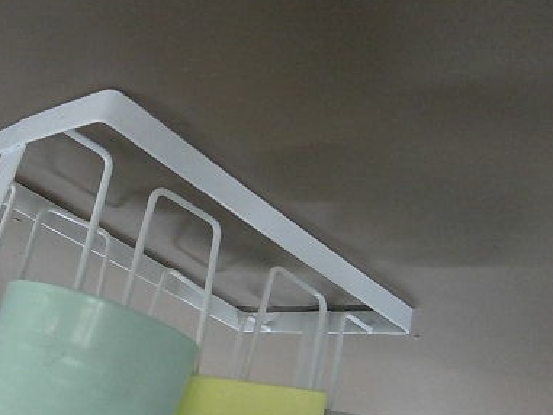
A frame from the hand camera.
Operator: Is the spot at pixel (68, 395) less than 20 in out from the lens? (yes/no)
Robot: yes
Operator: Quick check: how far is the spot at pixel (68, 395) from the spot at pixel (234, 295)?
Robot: ~9.5 in
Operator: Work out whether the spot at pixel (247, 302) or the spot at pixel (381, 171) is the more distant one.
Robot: the spot at pixel (247, 302)
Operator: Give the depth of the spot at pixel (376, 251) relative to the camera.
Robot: ~12.9 in
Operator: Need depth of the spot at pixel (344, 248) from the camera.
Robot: ~13.1 in
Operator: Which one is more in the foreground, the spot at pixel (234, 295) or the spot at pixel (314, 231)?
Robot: the spot at pixel (314, 231)
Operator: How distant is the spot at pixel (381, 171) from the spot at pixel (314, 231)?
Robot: ~2.7 in
